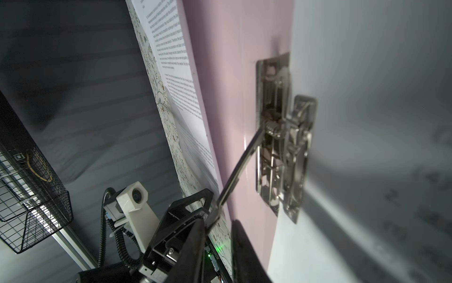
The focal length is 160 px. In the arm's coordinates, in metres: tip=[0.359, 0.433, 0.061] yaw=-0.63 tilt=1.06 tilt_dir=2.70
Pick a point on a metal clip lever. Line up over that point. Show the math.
Metal clip lever: pixel (240, 168)
Going straight down, the gripper lands at: (267, 196)
Error right in the image ≈ -0.008 m
Error up in the image ≈ 0.030 m
Image right, in the arm's axes = (cos(yaw), sin(yaw)) = (cos(-0.63), sin(-0.63)) = (0.808, -0.589)
Image up, in the arm's axes = (-sin(yaw), cos(yaw)) = (0.589, 0.808)
Move = error right · image right + error up · image up = -0.008 · (0.808, -0.589) + 0.030 · (0.589, 0.808) = (0.011, 0.029) m
New position = tip + move = (0.359, 0.433) + (0.011, 0.029) = (0.370, 0.462) m
Distance to move = √(0.011² + 0.029²) = 0.031 m
Lined up already (within 0.02 m)? 0.031 ≥ 0.02, so no
